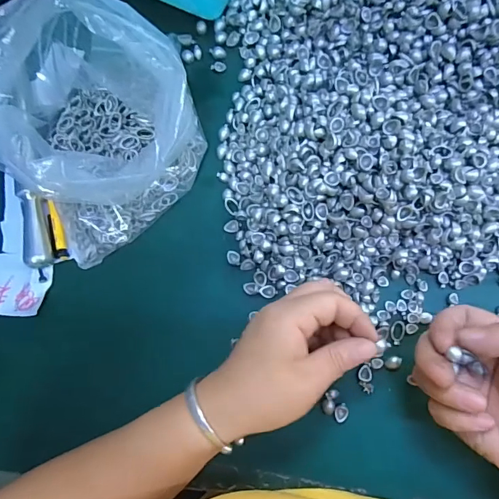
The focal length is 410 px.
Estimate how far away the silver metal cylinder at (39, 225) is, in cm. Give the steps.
Edge pixels: (34, 194), (38, 269)
Actual size ≈ 6.3 cm
Apparent size = √((38 − 34)² + (269 − 194)²) = 75 px
Depth = focal length × actual size ÷ apparent size = 410 × 6.3 ÷ 75 = 34.4 cm
